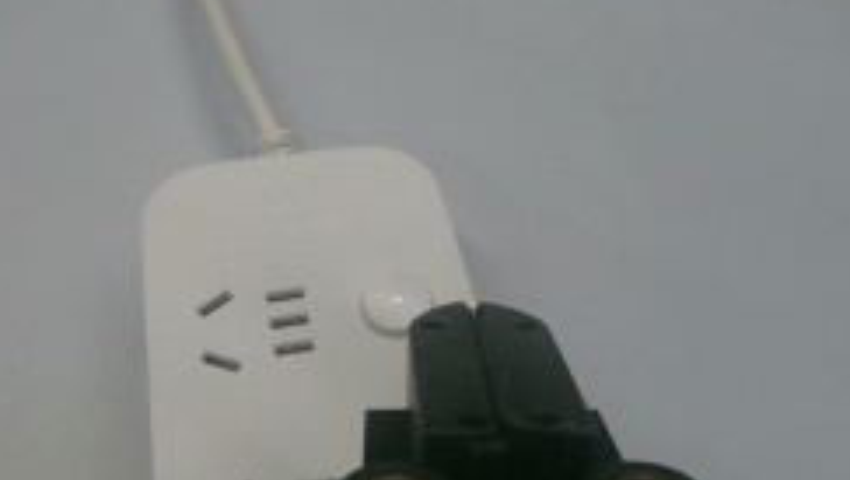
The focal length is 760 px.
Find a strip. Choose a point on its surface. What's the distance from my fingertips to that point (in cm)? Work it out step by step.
Where the fingertips would meet: at (447, 362), depth ≈ 11.2 cm
Strip: at (250, 408), depth ≈ 14.0 cm
Ahead = object depth - fingertip depth = 14.0 - 11.2 = 2.8 cm
Right of the fingertips ≈ -3.4 cm
Down from the fingertips ≈ 1.0 cm
Straight-line distance = sqrt(ahead^2 + right^2 + down^2) = sqrt(2.8^2 + (-3.4)^2 + 1.0^2) = 4.5 cm
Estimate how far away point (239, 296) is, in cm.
15.3
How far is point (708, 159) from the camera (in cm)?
22.8
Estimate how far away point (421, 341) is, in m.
0.096
